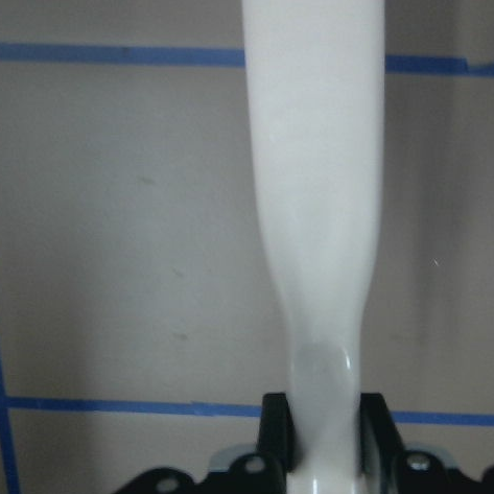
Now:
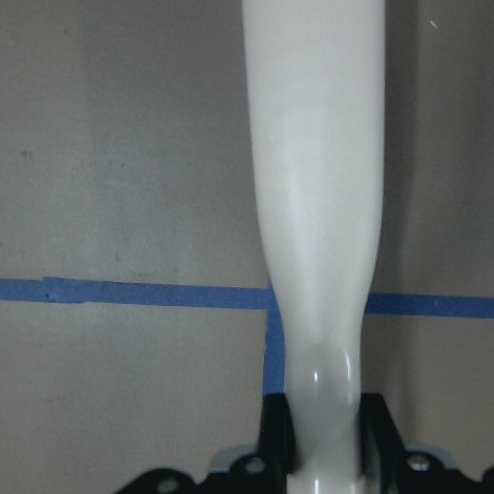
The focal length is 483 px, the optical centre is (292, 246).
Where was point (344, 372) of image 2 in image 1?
moved
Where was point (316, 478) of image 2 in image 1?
moved
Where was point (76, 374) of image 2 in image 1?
hidden
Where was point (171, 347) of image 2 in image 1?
hidden
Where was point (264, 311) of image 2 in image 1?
hidden
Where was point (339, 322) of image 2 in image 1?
moved
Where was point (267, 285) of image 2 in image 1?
hidden
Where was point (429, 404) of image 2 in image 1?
hidden
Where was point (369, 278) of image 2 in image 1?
moved
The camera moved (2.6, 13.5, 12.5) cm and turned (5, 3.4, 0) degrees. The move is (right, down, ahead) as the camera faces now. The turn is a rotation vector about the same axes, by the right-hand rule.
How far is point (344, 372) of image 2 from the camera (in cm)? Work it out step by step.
In image 1: it moved, so can't triangulate
Estimated depth ≈ 14.1 cm
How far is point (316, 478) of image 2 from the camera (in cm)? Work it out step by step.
In image 1: it moved, so can't triangulate
Estimated depth ≈ 14.2 cm
